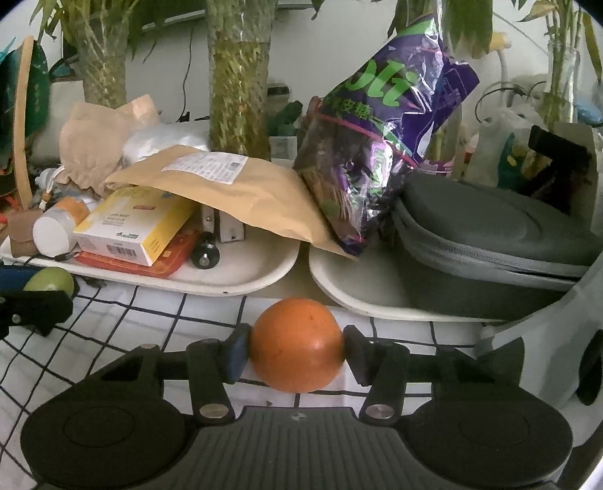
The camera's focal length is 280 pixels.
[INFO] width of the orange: 4 cm.
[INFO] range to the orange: 12 cm.
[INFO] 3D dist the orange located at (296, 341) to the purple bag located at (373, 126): 17 cm.
